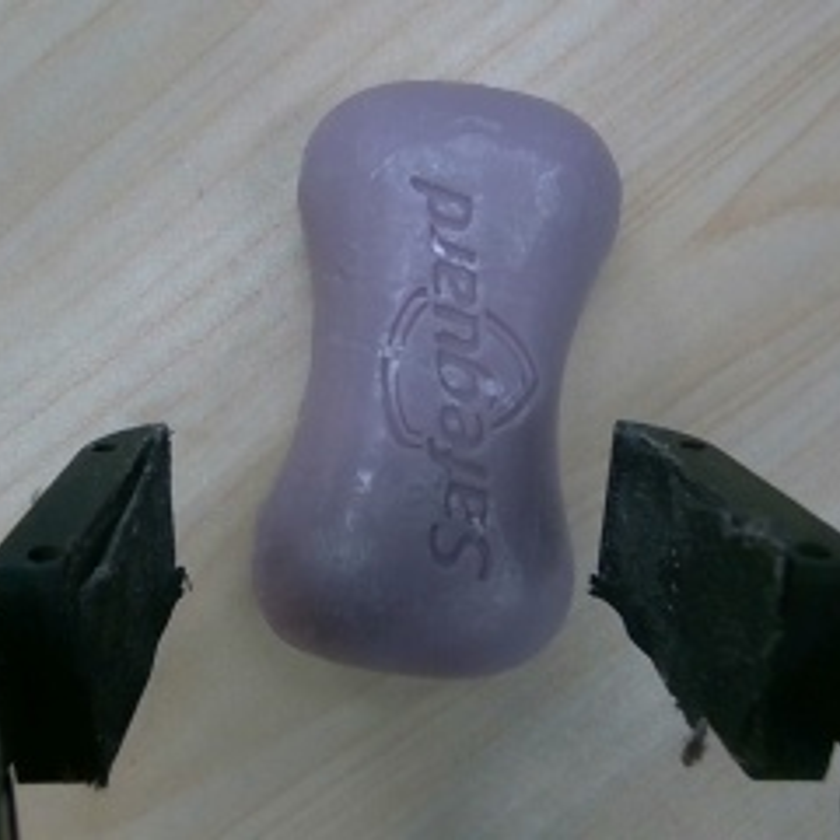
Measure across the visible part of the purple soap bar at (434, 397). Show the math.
True size ≈ 9.2 cm
Edges: (403, 669), (471, 85)
Size in the image = √((471 − 403)² + (669 − 85)²) = 588 px
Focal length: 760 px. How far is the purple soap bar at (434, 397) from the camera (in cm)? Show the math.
Distance = focal length × true size / size in the image = 760 × 9.2 / 588 = 11.9 cm
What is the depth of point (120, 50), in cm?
14.1
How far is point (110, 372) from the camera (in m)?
0.14
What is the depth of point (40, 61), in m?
0.14
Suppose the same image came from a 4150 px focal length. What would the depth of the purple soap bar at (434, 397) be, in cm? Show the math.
Distance = focal length × true size / size in the image = 4150 × 9.2 / 588 = 64.9 cm
